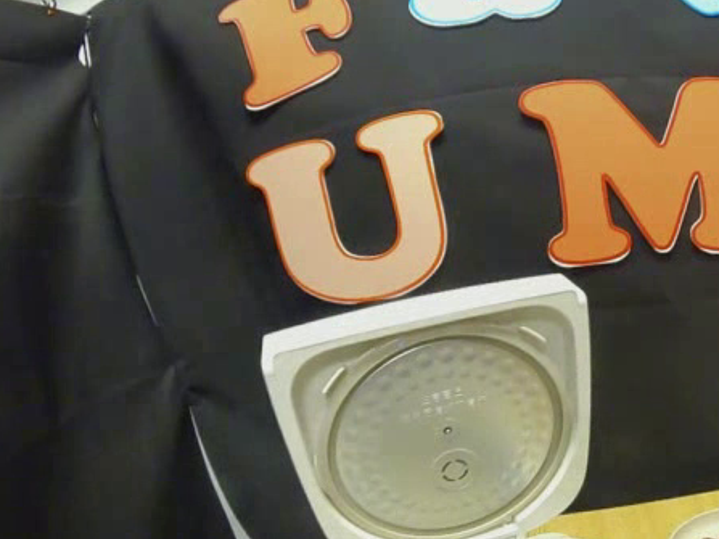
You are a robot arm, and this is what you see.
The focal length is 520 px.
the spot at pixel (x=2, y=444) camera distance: 534 millimetres
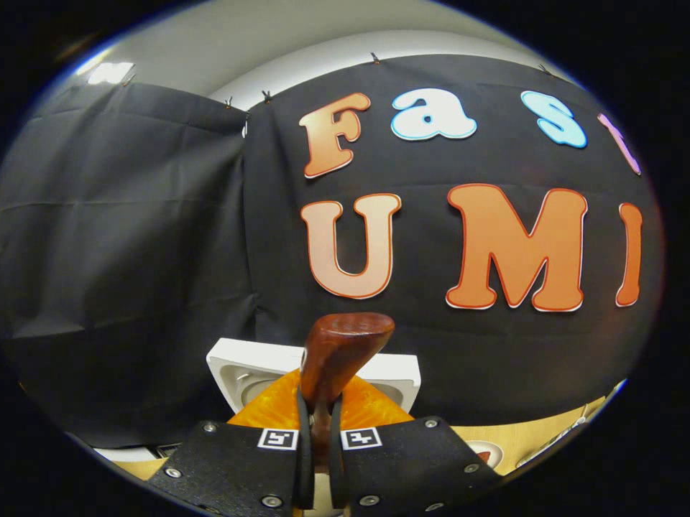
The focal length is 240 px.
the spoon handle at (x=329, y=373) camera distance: 84 millimetres
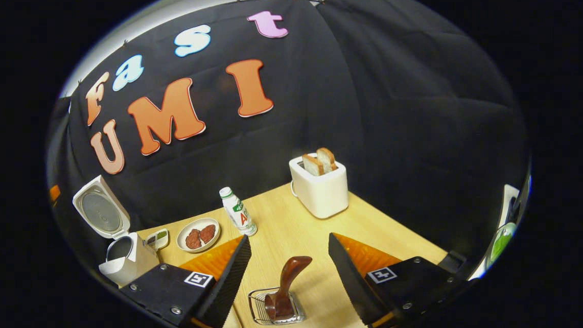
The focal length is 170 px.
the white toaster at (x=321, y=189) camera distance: 426 millimetres
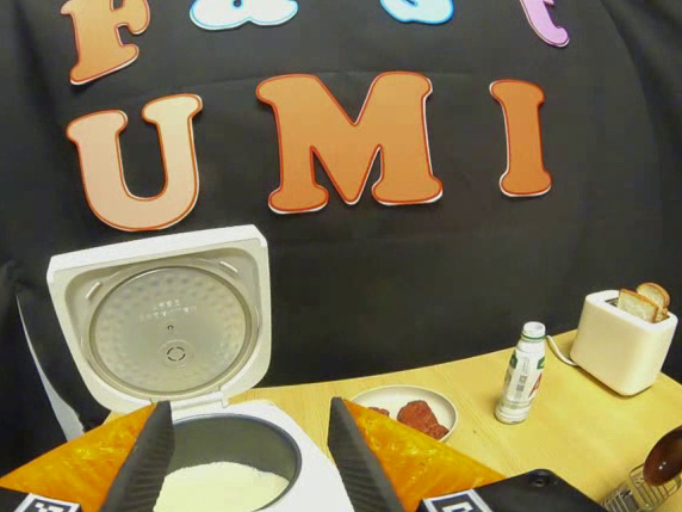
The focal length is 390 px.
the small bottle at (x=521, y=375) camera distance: 523 millimetres
